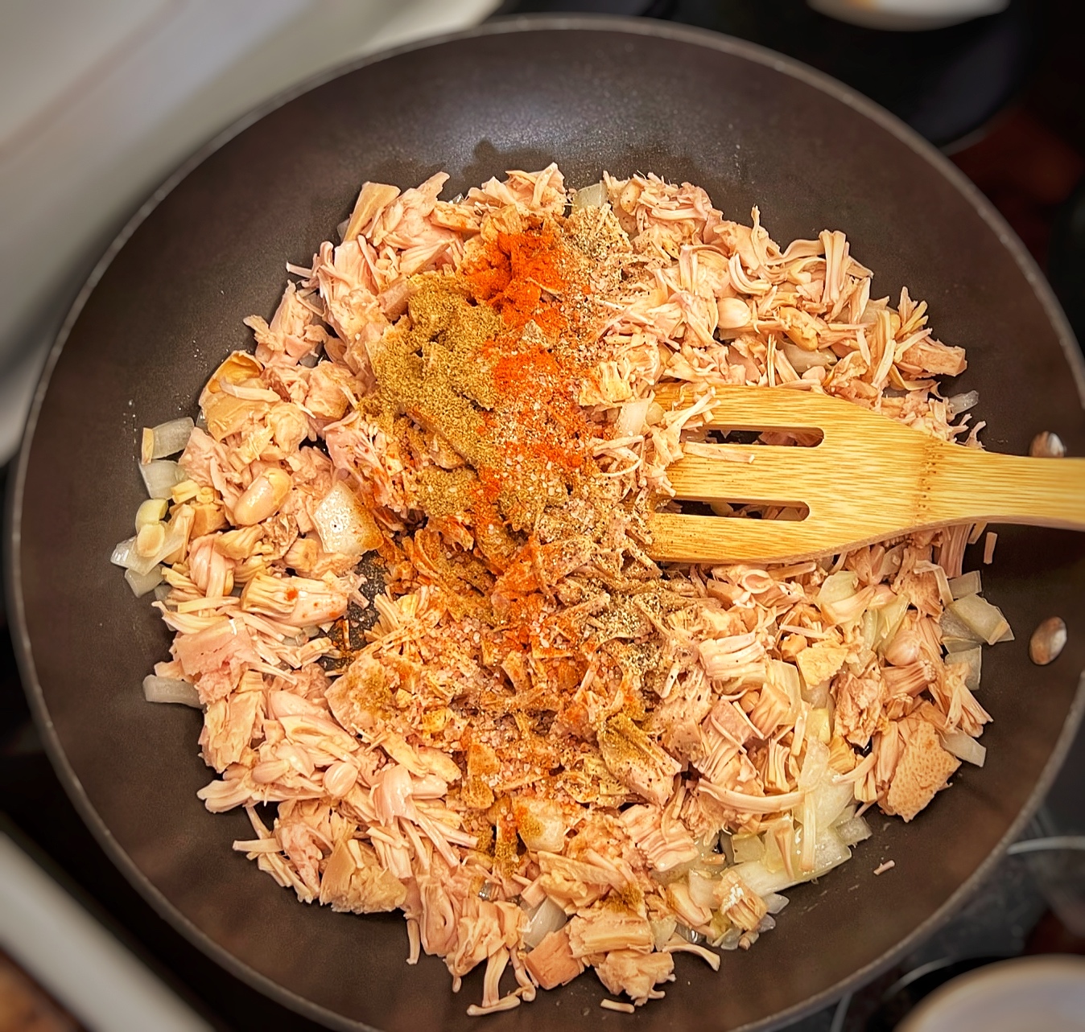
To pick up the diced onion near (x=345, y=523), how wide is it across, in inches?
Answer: 0.7 in.
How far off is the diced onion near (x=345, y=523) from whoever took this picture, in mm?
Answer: 424 mm.
